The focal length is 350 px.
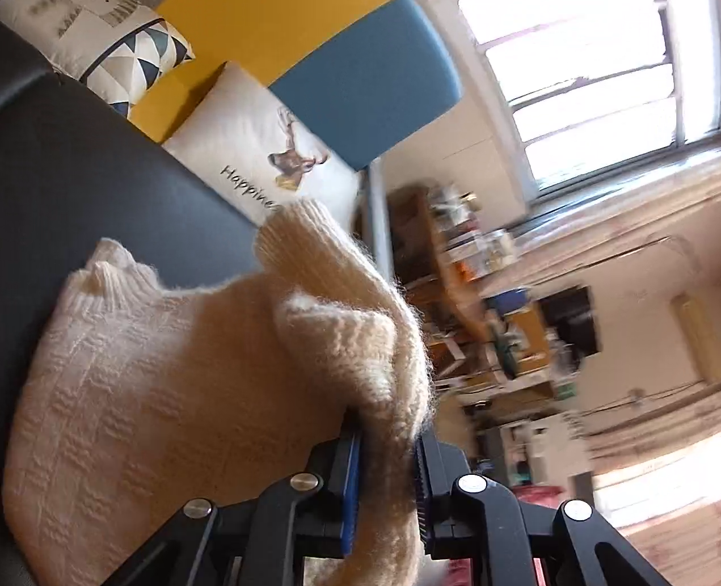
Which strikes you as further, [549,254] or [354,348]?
[549,254]

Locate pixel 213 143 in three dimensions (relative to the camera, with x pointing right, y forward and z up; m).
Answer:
(-0.290, 0.597, 0.296)

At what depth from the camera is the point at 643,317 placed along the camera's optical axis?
7.235 ft

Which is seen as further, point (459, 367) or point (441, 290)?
point (459, 367)

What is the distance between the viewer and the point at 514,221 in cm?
161.4

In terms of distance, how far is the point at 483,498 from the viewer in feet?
0.210

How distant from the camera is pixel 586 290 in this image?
2.052 metres

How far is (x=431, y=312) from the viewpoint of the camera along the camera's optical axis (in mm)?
1366

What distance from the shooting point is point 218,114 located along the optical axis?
60.4 cm

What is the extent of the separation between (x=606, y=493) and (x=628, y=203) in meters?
2.283

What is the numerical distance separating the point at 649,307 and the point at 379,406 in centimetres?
315.6

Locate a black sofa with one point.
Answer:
(46, 179)

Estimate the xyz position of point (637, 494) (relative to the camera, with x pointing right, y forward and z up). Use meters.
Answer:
(2.215, 1.770, -1.586)

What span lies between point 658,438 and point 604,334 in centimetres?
104.1

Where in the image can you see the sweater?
(159, 406)

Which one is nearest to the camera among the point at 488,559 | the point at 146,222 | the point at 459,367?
the point at 488,559

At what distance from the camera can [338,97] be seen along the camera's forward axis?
0.803 m

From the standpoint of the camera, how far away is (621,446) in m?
2.054

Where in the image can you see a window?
(602,66)

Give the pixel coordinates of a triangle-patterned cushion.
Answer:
(97, 32)

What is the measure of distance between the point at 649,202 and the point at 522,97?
2.532 feet
